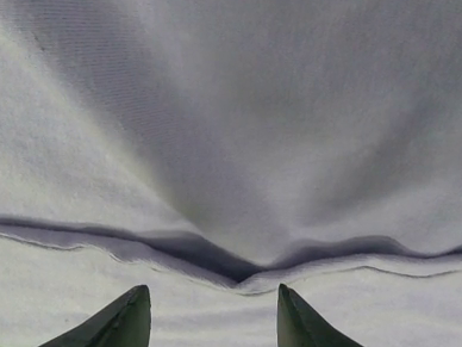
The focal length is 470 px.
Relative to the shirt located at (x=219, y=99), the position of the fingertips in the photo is lower.
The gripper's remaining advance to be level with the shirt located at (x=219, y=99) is 2 cm.
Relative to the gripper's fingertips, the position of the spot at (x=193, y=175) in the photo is higher.
